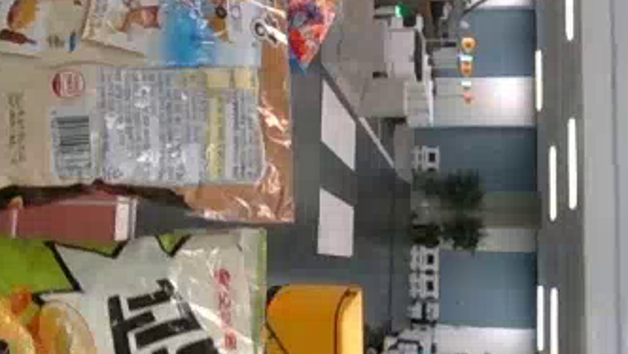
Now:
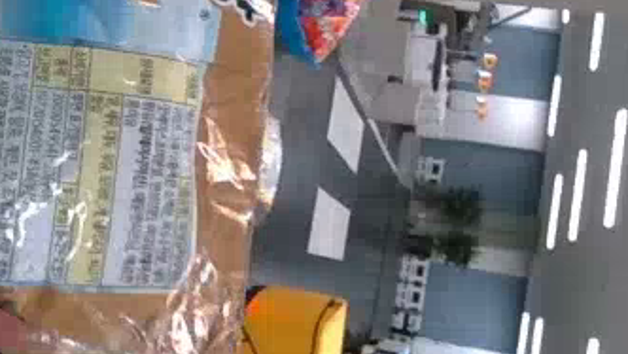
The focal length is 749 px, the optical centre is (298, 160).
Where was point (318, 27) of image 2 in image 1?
[301, 36]
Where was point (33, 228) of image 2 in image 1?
[191, 156]
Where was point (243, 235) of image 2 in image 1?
[283, 150]
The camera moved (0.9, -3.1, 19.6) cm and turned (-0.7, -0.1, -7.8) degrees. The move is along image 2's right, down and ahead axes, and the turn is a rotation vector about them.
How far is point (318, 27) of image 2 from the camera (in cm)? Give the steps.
In image 1: (301, 36)
Lens distortion: small
Corrected for the turn = (301, 36) rotated by (0.7, 0.1, 7.8) degrees = (320, 28)
Disparity in x = 320 − 318 = 2 px, too small to triangulate
Depth by eye ≈ 144.4 cm
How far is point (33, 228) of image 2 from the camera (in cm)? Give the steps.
In image 1: (191, 156)
Lens distortion: small
Corrected for the turn = (191, 156) rotated by (0.7, 0.1, 7.8) degrees = (194, 132)
Disparity in x = 194 − 33 = 161 px
Pixels from centre = 194 − 298 = -104 px
Depth = (focal length × move right − pixels from centre × move ahead) ÷ disparity = (749 × 0.9 − (-104) × 19.6) ÷ 161 = (674.1 − (-2038.4)) ÷ 161 = 2712.5 ÷ 161 = 16.8 cm
